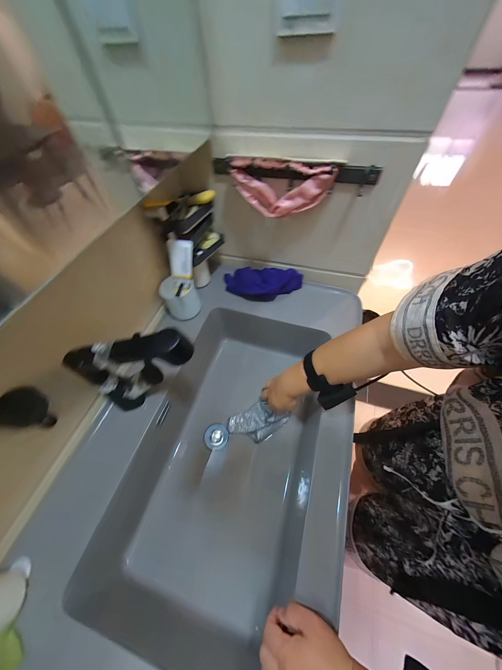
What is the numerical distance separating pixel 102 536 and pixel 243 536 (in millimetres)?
322

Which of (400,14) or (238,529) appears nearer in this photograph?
(400,14)

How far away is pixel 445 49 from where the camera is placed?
0.402 metres

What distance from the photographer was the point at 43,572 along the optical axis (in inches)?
14.03

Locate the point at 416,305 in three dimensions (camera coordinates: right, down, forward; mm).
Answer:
(194, -35, 271)

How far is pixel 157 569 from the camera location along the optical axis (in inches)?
18.99

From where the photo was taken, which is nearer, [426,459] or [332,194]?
[426,459]

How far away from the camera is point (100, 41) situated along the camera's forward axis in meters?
0.391

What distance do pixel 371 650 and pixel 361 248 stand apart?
1.231m

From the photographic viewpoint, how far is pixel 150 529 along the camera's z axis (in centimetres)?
54.1

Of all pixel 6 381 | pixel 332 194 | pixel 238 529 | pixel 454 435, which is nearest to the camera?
pixel 454 435

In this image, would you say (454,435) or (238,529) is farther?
(238,529)

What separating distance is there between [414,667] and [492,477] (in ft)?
0.836

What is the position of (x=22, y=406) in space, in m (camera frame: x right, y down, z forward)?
(-0.334, 0.104, 0.337)

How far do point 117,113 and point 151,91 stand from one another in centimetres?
10.1

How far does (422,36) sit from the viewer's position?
36.1cm

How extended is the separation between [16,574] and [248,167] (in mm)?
781

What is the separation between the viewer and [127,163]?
518 millimetres

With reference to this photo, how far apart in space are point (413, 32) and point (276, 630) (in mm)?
873

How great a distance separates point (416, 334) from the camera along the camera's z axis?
10.35 inches

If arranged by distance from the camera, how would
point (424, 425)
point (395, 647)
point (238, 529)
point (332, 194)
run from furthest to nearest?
point (395, 647) → point (238, 529) → point (332, 194) → point (424, 425)

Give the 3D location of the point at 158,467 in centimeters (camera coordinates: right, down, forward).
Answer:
(-26.2, 37.7, 65.5)

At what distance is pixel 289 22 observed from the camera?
1.082 feet
